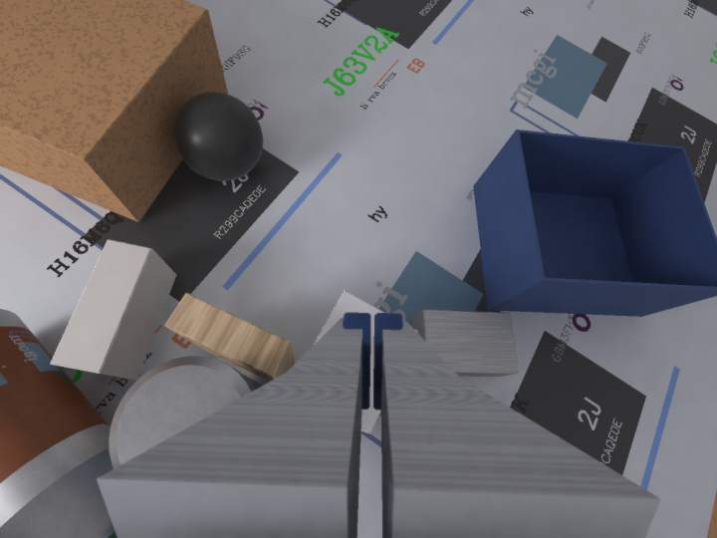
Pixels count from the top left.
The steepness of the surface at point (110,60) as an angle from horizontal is 0 degrees.
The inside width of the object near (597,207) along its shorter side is 4.6 inches.
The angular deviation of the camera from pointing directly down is 22 degrees.
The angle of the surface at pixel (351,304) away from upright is 90 degrees.
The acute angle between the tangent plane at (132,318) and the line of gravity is 0 degrees.
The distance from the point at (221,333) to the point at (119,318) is 3.0 inches.
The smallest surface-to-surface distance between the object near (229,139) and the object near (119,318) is 3.0 inches.
